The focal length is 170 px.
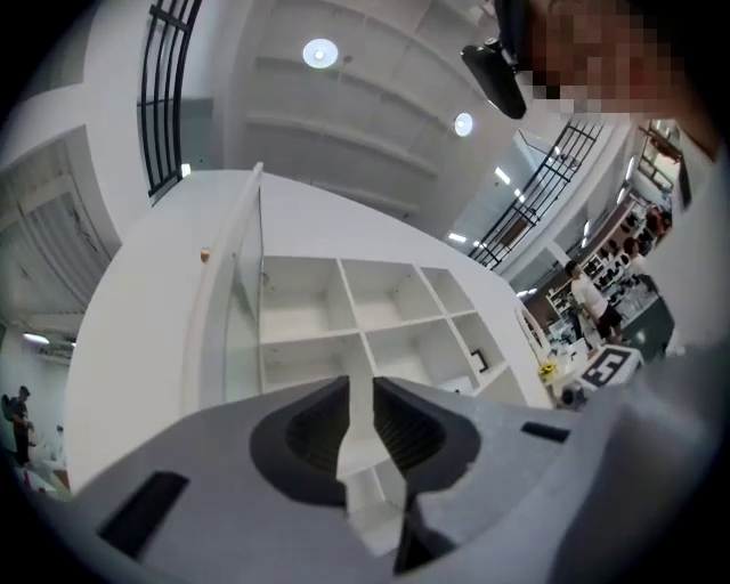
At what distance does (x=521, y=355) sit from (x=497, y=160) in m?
5.60

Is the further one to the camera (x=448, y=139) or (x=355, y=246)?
(x=448, y=139)

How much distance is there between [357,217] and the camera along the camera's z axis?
5.116 feet

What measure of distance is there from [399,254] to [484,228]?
6.72 metres

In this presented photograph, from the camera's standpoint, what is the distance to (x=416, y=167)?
453.2 cm

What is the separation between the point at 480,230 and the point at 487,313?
6348mm

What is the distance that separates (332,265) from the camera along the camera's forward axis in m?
0.68

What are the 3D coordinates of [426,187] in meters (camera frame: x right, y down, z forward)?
(2.068, -3.594, 5.200)

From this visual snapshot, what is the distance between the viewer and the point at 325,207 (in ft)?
4.80

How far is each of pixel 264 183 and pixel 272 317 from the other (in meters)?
1.55

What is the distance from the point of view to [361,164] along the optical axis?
406.5cm

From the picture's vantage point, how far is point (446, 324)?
0.67 metres

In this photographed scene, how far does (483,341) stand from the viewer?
0.77 m

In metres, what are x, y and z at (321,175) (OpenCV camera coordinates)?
(-1.178, -3.092, 3.951)

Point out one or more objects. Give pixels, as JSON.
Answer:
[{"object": "door", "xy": [236, 307]}]

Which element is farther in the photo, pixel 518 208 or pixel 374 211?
pixel 518 208

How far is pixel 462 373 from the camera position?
59.3 centimetres

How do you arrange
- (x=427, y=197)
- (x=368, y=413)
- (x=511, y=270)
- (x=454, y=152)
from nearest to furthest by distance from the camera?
(x=368, y=413), (x=511, y=270), (x=454, y=152), (x=427, y=197)
